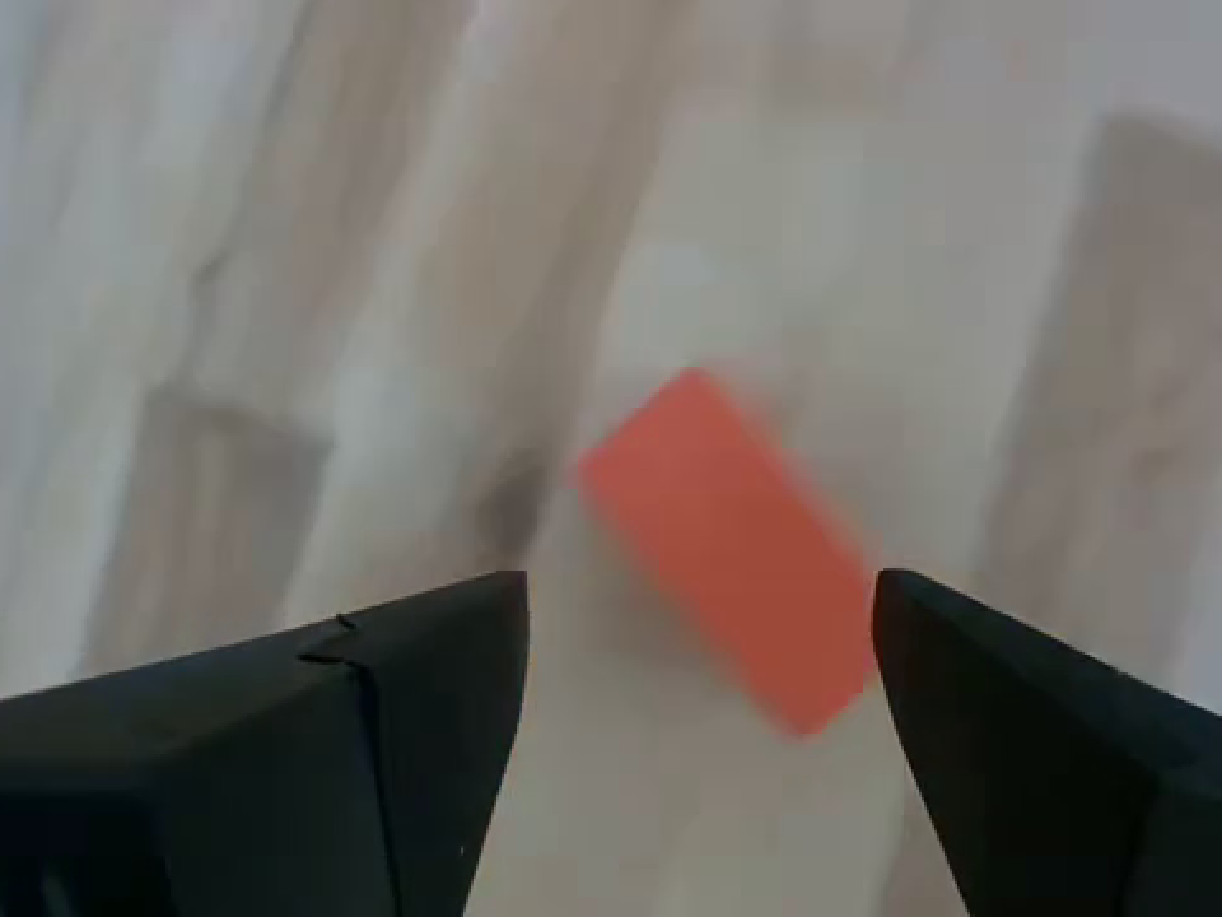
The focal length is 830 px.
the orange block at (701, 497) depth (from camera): 13.7 cm
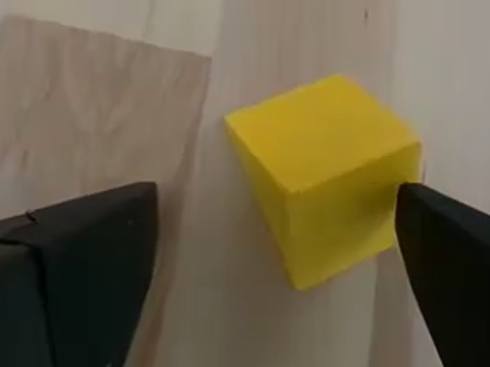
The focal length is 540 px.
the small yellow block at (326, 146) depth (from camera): 10.5 cm
